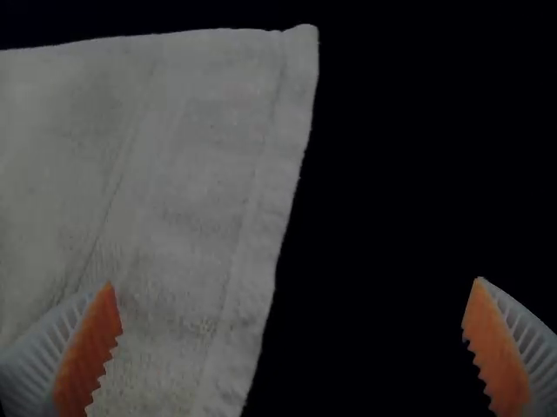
Looking through the camera, the spot at pixel 180,168 is about 21.5 cm away.
The depth of the spot at pixel 150,304 is 18.9 cm.
Comparing the spot at pixel 160,342 with the spot at pixel 87,67, the object at greater depth is the spot at pixel 87,67.
The distance between the lens and the spot at pixel 227,152 is 21.5 cm.
Between the spot at pixel 78,56 and the spot at pixel 202,251, the lens is nearest to the spot at pixel 202,251.
The distance of the spot at pixel 150,304 from the spot at pixel 227,152 is about 7.6 cm.
The spot at pixel 160,342 lies at a distance from the spot at pixel 202,251 of about 4.2 cm.
